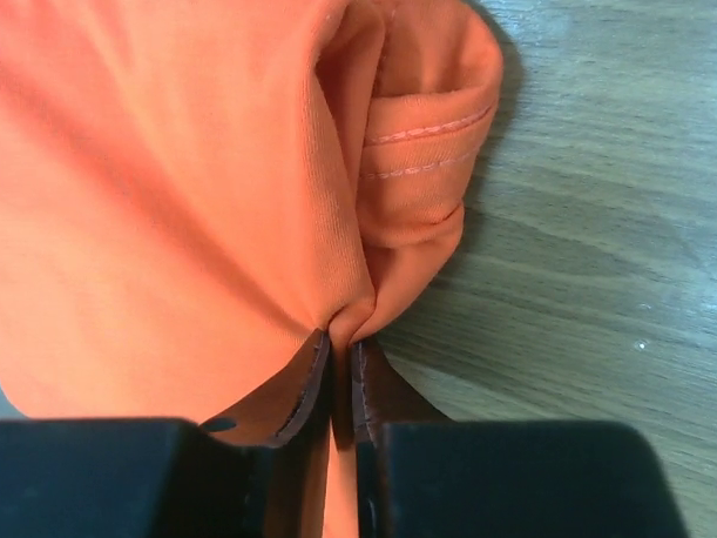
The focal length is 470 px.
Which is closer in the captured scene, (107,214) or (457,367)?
(457,367)

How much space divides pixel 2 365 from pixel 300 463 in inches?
9.75

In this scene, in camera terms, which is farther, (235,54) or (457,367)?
(457,367)

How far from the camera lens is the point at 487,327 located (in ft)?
0.431

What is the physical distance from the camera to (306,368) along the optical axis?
0.339 feet

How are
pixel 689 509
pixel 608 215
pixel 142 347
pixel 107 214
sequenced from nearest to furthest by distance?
pixel 608 215 < pixel 689 509 < pixel 107 214 < pixel 142 347

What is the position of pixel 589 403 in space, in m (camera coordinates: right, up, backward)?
(0.064, -0.037, -0.126)

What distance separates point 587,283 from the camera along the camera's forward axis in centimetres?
11.3

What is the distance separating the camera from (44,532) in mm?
29

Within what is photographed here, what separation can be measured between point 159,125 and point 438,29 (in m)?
0.089

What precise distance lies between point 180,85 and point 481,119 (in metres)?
0.085

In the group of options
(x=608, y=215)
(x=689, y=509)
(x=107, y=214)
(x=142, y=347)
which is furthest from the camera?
(x=142, y=347)

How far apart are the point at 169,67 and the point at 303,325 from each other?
0.279 ft

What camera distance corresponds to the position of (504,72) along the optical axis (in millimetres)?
102

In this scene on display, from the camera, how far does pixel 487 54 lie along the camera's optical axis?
0.098 metres

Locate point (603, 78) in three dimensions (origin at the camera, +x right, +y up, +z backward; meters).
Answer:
(0.050, 0.039, -0.094)

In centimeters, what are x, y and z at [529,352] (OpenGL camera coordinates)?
(4.8, -2.3, -12.8)

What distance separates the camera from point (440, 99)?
0.102 metres

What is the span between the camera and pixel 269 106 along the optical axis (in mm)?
117

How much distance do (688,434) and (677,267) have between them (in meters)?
0.047

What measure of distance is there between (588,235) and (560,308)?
2.1cm

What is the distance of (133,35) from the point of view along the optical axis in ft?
0.437

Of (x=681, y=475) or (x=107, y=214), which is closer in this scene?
(x=681, y=475)
